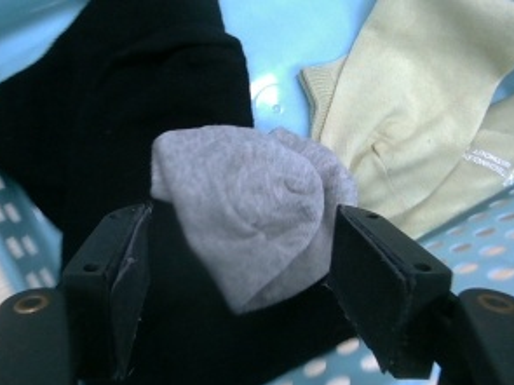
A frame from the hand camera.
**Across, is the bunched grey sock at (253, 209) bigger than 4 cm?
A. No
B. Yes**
B

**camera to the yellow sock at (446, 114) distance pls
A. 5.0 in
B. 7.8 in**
B

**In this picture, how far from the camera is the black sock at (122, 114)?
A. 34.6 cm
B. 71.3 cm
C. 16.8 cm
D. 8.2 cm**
C

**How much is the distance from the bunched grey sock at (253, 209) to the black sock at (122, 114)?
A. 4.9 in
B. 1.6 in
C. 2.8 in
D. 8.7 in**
C

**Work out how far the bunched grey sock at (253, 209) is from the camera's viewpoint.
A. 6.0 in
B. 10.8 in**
A

